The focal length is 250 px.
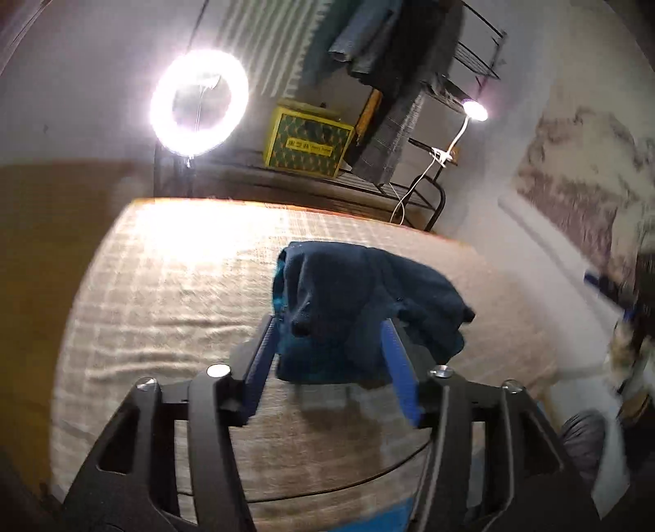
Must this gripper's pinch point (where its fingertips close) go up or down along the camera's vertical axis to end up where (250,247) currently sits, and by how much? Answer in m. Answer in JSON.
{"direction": "up", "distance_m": 0.052}

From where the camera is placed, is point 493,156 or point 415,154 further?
point 415,154

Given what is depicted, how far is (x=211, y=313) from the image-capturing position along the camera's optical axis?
1.072 ft

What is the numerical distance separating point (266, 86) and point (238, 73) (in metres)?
0.428

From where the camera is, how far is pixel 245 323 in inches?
13.16

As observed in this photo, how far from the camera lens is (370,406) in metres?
0.293

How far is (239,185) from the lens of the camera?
126.5 cm

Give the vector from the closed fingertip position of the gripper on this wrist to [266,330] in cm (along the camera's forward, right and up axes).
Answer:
(-3.0, -2.7, 0.4)

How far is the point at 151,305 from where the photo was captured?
0.293m

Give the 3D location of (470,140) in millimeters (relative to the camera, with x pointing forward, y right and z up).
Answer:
(1500, 1028, 860)

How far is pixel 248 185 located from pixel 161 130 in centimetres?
88.7

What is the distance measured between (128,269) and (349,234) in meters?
0.490

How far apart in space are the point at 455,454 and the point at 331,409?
27.6 cm

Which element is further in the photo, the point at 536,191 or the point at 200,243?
the point at 536,191

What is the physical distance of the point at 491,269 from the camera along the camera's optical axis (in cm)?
82.1

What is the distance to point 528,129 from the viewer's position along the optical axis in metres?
1.013

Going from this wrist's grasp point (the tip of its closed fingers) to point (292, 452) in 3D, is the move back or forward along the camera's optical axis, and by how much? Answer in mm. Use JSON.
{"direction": "forward", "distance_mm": 85}

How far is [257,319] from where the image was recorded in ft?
1.128

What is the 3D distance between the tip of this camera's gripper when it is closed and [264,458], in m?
0.208

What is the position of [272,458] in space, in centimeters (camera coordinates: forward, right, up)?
(20.2, -6.4, -21.9)

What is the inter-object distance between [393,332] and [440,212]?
141.7cm

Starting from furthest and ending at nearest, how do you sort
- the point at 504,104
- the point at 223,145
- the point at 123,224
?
the point at 504,104, the point at 223,145, the point at 123,224

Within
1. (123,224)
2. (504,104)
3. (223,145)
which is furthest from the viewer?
(504,104)

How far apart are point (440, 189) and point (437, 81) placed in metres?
0.701

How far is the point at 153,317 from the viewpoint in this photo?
280 mm

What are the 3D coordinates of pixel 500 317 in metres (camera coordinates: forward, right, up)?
(0.555, 0.459, -0.164)
